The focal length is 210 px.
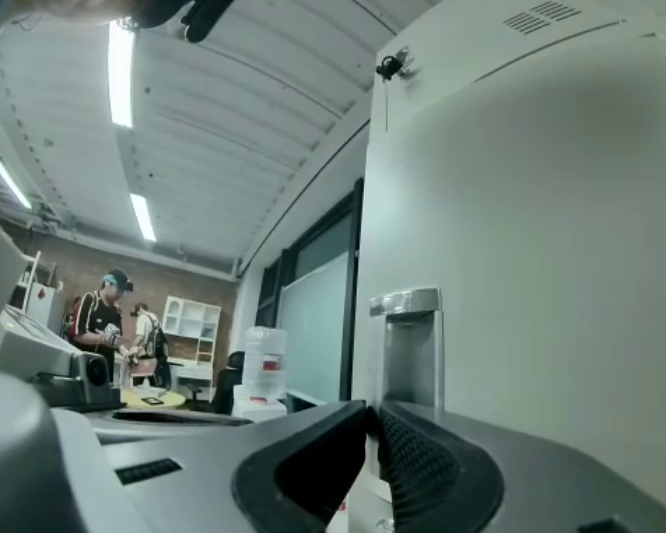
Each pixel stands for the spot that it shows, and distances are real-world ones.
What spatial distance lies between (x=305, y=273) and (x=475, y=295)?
2452 millimetres

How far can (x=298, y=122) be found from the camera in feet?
5.348

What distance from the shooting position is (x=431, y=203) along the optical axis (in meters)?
0.133

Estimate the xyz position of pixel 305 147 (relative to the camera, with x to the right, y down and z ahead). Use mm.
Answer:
(-268, -1077, 1859)

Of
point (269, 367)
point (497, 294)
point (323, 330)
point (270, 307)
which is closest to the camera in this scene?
point (497, 294)

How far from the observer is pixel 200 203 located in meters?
2.649

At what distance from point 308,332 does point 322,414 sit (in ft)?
6.380

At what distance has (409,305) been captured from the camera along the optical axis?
108mm

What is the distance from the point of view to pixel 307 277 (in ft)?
7.490

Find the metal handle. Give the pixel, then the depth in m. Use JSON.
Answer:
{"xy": [406, 337], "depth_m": 0.107}

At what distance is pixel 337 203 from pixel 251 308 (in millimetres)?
2406

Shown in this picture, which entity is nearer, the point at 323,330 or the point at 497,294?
the point at 497,294

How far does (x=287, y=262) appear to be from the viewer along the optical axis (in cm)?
302.2

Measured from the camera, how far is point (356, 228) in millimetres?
1498

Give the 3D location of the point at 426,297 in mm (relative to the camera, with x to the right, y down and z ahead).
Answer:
(50, 16, 107)

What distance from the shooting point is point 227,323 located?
3900 mm

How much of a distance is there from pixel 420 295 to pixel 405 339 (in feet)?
0.084

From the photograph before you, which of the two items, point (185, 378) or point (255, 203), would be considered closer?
point (255, 203)
